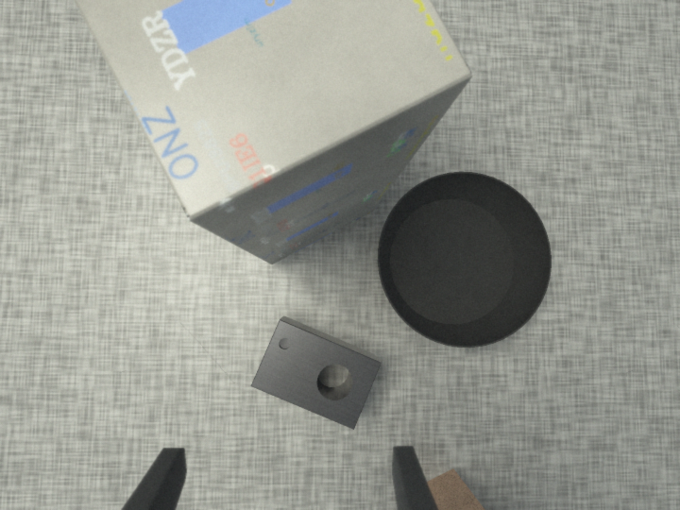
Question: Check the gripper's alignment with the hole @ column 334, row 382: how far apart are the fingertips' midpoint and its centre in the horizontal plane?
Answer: 0.9 in

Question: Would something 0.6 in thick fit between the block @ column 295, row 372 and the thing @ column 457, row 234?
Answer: yes

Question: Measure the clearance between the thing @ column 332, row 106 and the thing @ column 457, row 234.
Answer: 0.4 in

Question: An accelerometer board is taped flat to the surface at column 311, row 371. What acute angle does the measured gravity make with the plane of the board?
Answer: 90°

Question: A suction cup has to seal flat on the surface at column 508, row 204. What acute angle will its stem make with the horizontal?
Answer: 23°

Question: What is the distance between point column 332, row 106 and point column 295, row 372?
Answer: 8.3 in

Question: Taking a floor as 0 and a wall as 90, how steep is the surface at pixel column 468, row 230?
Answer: 0°

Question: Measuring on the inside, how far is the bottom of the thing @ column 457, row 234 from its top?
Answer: 1.2 in

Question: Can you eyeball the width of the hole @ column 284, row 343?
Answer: 0.3 in

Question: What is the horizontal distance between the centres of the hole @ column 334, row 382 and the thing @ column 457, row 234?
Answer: 4.7 in

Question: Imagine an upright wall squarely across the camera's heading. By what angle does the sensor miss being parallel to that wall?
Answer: 85°

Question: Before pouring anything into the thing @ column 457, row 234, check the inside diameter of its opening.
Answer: 4.6 in

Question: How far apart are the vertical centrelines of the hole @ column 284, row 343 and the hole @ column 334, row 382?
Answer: 1.6 in

